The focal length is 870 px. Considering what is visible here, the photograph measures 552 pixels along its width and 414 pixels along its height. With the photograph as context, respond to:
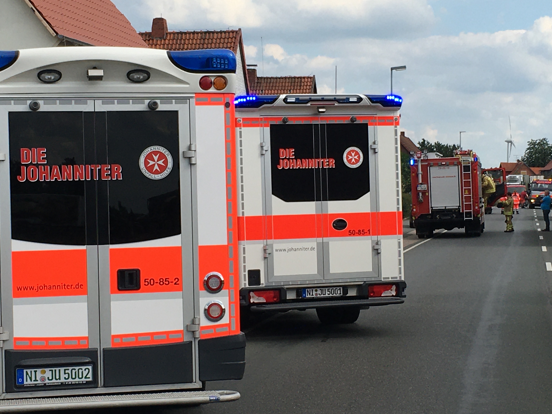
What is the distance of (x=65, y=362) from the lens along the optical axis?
19.6ft

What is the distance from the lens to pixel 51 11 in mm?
25492

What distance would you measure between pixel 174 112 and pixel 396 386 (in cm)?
355

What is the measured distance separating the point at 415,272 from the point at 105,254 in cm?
1473

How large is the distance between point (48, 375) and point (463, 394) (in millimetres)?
3740

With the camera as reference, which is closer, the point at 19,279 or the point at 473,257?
the point at 19,279

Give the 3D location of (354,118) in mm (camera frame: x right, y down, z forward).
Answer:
(967, -1087, 10665)

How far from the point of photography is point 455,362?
30.2 ft

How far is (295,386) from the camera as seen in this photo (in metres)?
8.13

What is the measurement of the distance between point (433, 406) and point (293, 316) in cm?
628

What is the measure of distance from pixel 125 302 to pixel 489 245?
78.3 ft

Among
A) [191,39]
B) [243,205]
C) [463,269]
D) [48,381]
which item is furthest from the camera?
[191,39]

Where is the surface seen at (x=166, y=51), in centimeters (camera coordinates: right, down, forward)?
(-79, -113, 630)

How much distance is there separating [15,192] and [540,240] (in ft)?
90.9

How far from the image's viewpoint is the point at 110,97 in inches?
240

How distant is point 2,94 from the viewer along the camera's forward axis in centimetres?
591

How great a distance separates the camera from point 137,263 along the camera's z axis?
6.13 meters

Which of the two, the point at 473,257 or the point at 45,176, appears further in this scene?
the point at 473,257

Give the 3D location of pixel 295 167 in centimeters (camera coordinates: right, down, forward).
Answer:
(24, -49, 1077)

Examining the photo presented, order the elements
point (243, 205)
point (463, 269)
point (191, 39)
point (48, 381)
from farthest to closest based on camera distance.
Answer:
point (191, 39)
point (463, 269)
point (243, 205)
point (48, 381)

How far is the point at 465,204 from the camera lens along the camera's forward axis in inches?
1267

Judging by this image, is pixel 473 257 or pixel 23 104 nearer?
pixel 23 104

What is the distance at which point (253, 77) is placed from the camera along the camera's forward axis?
5916cm
